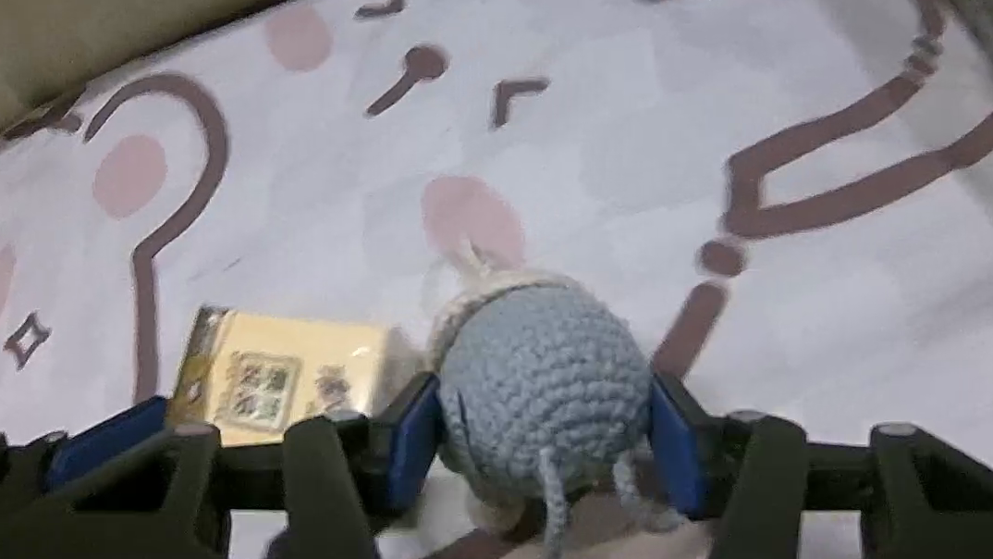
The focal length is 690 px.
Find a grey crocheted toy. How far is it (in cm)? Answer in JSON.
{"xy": [543, 391], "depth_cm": 11.8}
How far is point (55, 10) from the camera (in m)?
0.260
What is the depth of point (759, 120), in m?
0.222
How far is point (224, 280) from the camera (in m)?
0.231
